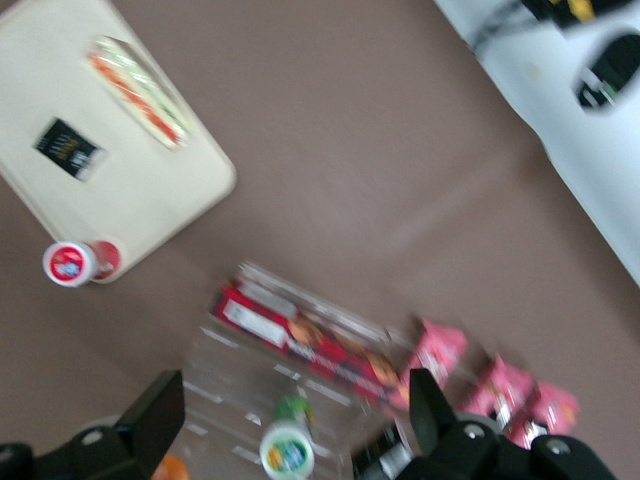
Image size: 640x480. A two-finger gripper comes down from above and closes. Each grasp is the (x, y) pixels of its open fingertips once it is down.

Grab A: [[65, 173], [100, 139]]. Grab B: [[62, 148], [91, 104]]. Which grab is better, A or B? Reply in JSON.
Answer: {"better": "A", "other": "finger_hits_object"}

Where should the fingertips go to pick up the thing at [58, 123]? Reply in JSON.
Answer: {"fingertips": [[58, 170], [90, 129]]}

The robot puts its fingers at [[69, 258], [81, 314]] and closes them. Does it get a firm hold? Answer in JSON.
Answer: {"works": false, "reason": "finger_hits_object"}

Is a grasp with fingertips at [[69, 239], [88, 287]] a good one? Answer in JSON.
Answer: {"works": true}

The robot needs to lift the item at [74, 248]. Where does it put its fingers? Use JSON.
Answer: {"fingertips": [[76, 234], [86, 291]]}

